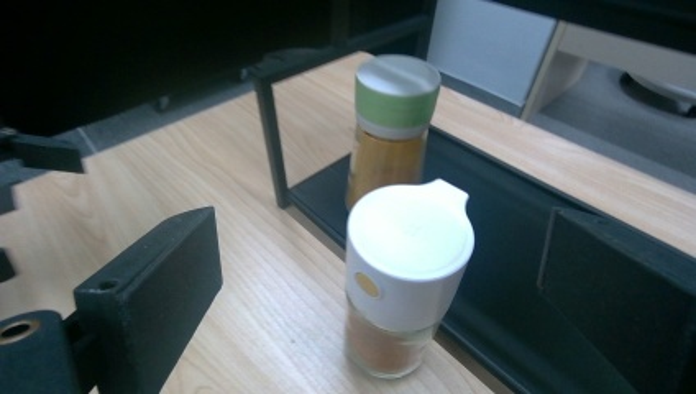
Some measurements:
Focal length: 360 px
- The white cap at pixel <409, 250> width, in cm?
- I'd say 6 centimetres.
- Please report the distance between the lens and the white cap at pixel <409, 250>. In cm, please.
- Close to 17 centimetres.
